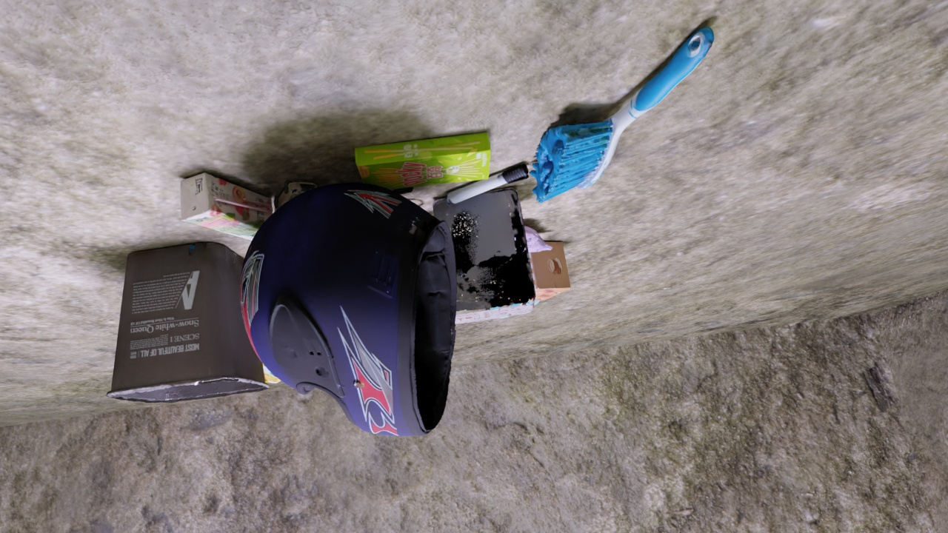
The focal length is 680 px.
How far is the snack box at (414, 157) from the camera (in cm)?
81.7
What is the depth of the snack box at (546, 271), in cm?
128.0
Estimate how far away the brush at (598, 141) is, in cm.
75.7
